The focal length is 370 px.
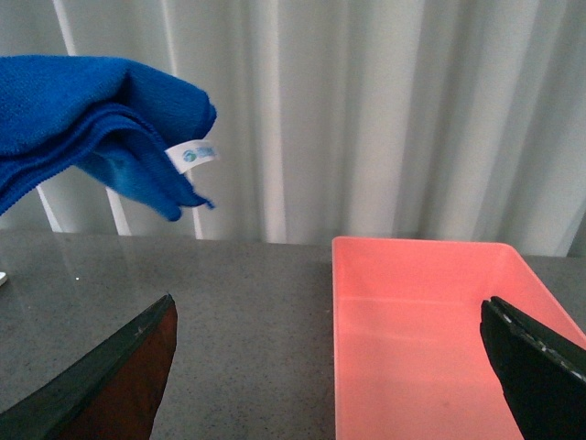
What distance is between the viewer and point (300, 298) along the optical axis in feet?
1.78

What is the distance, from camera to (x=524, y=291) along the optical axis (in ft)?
1.44

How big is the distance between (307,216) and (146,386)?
0.59 metres

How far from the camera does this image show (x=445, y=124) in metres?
0.58

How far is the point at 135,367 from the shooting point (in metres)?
0.08

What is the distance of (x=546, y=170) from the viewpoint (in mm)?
584

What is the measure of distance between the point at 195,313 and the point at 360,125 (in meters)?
0.38

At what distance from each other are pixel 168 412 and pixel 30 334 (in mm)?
250

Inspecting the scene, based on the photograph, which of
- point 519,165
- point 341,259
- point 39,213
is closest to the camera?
point 341,259

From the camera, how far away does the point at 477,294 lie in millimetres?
522

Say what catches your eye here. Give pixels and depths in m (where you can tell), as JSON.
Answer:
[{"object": "towel", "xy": [81, 119]}, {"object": "white curtain", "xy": [366, 109], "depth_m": 0.563}]

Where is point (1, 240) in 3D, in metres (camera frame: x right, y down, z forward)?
(-0.565, 0.031, 0.698)

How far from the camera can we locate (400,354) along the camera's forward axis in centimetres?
44.7

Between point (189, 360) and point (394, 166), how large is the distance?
0.42 meters

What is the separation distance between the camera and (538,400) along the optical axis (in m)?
0.08

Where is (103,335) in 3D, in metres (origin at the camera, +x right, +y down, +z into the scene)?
(-0.255, 0.149, 0.484)

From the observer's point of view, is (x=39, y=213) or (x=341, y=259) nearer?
(x=341, y=259)

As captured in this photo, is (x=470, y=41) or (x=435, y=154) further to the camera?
(x=435, y=154)
